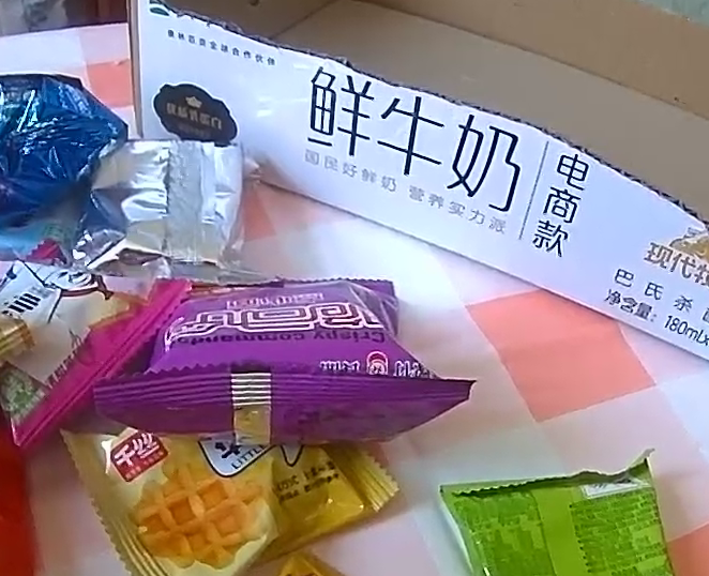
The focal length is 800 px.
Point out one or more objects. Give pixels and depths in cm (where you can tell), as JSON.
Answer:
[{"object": "magenta sachet", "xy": [91, 370]}, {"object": "crumpled silver foil wrapper", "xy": [166, 205], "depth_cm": 27.3}, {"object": "yellow waffle packet", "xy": [187, 526], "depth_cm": 21.1}]

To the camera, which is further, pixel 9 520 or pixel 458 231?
pixel 458 231

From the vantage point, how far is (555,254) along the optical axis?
28.8 cm

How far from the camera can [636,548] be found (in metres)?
0.217

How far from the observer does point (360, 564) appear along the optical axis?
22.2cm

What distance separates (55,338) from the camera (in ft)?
0.726

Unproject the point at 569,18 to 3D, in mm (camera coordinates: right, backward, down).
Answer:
(118, -419, -153)

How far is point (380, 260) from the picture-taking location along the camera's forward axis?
1.010 feet

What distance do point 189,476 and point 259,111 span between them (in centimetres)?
15.2

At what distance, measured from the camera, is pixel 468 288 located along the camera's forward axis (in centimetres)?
30.3

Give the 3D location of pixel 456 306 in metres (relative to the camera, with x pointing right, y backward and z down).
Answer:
(0.038, -0.296, 0.007)

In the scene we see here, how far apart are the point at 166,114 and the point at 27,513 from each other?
182 mm

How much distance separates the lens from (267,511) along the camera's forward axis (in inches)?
8.38

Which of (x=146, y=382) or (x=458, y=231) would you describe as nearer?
(x=146, y=382)

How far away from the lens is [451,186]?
0.955 ft

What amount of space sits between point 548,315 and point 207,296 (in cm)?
13.1

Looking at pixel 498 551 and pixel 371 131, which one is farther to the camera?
pixel 371 131

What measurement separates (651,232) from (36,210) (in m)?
0.221
